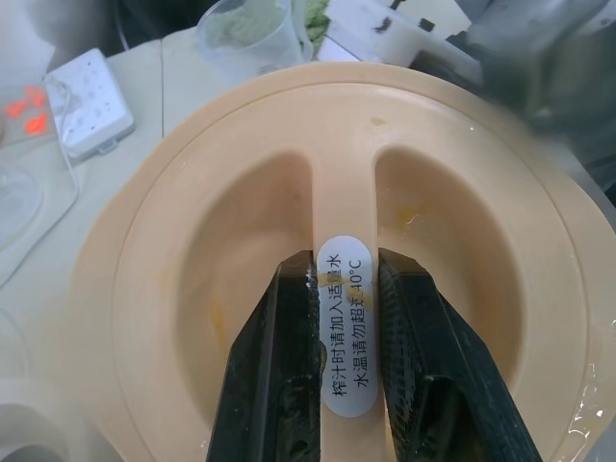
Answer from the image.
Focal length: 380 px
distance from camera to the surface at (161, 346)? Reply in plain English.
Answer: Maybe 3.6 in.
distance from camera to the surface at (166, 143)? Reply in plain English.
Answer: Maybe 4.3 in.
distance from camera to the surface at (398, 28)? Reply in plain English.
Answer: Maybe 5.4 in.
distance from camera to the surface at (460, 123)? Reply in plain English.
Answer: Maybe 4.4 in.
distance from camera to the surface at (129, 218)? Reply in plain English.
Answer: Maybe 4.0 in.
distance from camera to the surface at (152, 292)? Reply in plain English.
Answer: Maybe 3.7 in.
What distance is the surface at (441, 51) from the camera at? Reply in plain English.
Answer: The depth is 5.1 in.
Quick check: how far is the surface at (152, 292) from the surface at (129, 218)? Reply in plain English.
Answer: They're about 0.9 in apart.
